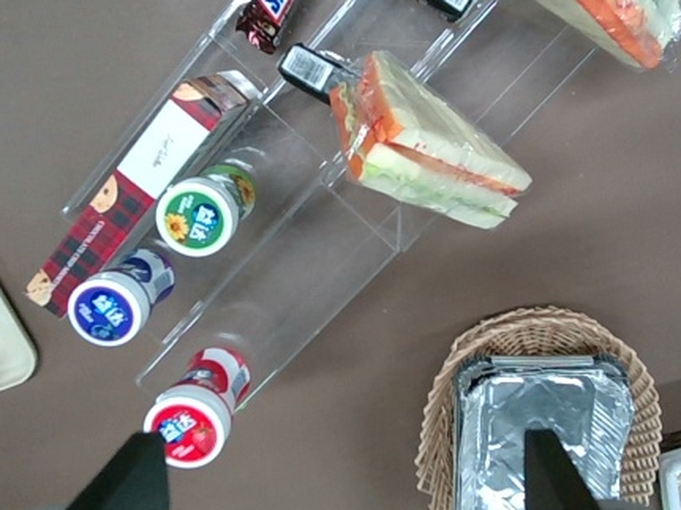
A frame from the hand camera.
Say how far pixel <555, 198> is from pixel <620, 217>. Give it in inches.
2.6 in.
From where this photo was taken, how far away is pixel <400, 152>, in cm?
33.1 cm.
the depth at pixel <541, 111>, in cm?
54.5 cm.
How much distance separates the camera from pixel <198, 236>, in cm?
44.8 cm.
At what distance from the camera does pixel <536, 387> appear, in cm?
56.1 cm.
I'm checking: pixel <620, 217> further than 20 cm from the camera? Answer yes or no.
Yes.
